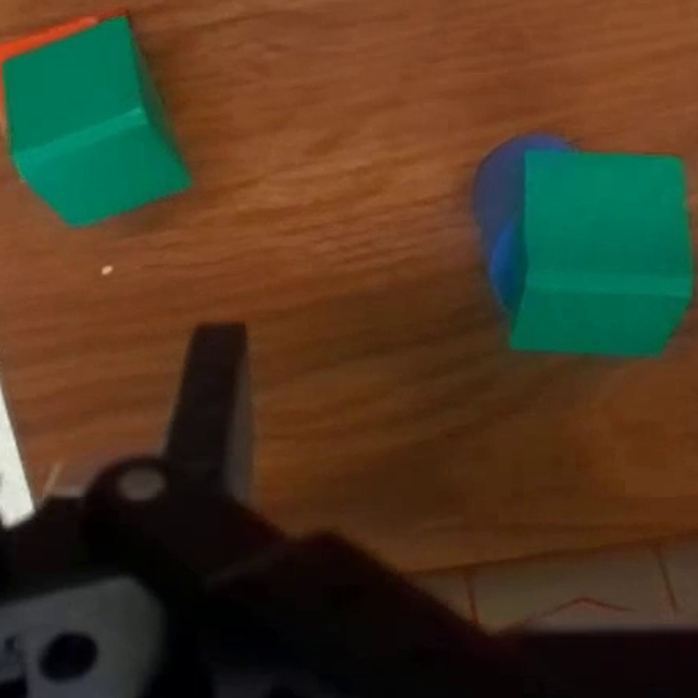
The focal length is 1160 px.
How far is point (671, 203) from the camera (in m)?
0.23
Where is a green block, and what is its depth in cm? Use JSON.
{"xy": [100, 165], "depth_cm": 25.5}
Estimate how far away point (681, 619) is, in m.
0.31
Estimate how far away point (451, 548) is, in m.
0.33
